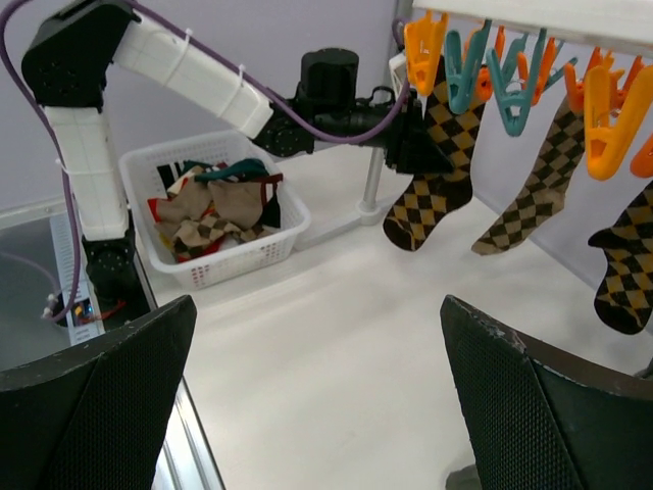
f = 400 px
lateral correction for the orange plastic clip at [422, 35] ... right
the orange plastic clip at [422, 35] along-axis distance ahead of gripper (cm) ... 31
